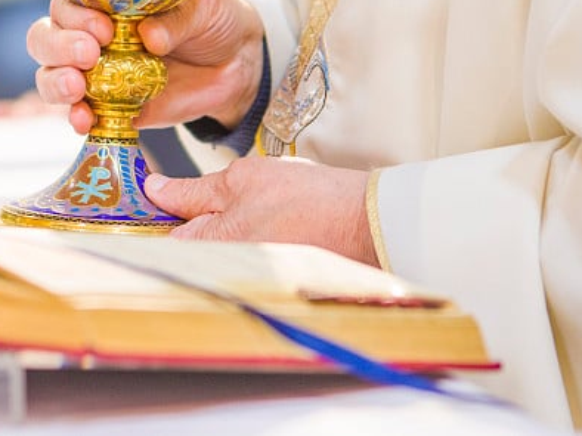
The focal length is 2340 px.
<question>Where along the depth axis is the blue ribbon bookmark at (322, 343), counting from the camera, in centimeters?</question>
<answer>99.0 centimeters.</answer>
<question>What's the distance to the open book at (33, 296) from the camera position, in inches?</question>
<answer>38.6 inches.</answer>
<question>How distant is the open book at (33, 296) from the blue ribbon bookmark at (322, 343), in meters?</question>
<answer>0.124 meters.</answer>
